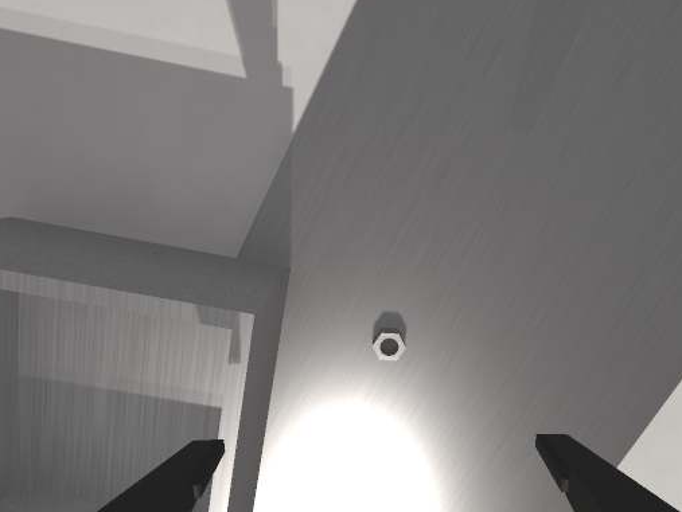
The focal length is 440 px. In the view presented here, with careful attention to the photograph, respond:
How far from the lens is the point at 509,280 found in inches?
7.40

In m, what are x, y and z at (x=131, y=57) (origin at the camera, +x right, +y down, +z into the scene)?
(-0.082, -0.078, 0.183)

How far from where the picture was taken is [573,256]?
0.18 meters

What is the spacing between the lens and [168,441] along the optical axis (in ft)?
0.69

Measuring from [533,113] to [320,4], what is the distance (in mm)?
94

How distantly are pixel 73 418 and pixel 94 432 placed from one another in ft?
0.04

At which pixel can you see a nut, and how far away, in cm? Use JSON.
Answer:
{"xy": [389, 352], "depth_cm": 19.5}

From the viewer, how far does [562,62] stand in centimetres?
16.9

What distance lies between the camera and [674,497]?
0.677ft

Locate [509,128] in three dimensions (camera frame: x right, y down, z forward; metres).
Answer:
(0.069, -0.052, 0.175)

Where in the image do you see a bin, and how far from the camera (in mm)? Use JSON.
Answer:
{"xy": [97, 389], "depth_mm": 208}

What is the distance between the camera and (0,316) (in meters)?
0.19

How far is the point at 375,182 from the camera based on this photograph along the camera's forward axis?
7.23 inches

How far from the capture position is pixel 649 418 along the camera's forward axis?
19.6cm

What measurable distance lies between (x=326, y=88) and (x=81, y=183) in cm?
11.0
